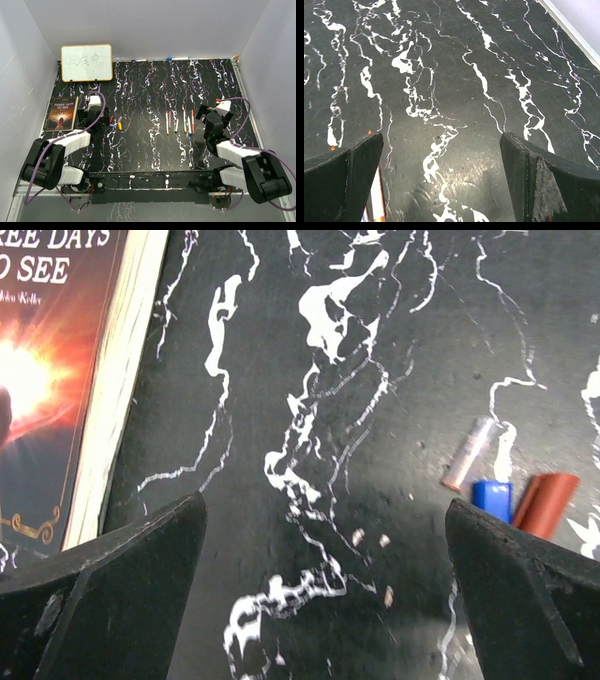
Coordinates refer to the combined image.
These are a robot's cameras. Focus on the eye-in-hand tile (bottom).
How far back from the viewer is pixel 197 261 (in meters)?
0.214

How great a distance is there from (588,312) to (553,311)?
0.014m

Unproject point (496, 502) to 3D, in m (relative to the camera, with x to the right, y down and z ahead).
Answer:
(0.078, 0.019, 0.155)

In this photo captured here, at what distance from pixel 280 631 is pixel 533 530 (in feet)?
0.379

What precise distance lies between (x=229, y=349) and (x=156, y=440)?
5.9 cm

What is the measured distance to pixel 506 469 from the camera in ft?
0.541

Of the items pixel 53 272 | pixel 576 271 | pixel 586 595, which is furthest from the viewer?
pixel 53 272

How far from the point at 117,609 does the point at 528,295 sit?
0.192m

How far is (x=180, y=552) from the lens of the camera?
129 millimetres

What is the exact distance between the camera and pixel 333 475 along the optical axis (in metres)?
0.183

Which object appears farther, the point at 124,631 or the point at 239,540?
the point at 239,540

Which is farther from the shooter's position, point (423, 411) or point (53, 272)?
point (53, 272)

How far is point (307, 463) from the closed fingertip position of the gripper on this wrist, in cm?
4.2

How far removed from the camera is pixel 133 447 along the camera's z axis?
21.1 cm

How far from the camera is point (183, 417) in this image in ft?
0.674

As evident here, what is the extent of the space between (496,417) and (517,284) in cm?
6.1

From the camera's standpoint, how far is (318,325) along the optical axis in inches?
7.61

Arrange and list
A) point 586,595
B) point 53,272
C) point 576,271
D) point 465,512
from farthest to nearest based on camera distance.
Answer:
point 53,272
point 576,271
point 465,512
point 586,595

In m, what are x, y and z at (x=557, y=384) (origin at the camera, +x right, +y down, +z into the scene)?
(0.109, -0.030, 0.164)

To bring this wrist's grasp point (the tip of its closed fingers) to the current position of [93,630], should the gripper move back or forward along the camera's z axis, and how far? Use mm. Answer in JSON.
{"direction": "back", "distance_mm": 66}

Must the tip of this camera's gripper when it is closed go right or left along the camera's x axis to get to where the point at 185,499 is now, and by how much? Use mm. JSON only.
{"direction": "left", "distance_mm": 54}

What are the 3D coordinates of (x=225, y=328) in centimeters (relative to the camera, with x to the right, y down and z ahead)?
(-3.7, -6.3, 20.6)

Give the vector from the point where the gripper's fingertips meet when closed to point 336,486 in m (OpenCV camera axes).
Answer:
(0.008, -0.006, 0.033)

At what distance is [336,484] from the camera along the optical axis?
182 millimetres

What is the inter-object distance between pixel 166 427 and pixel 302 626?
116 mm

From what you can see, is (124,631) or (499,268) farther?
(499,268)

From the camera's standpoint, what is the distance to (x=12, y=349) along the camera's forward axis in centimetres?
22.3
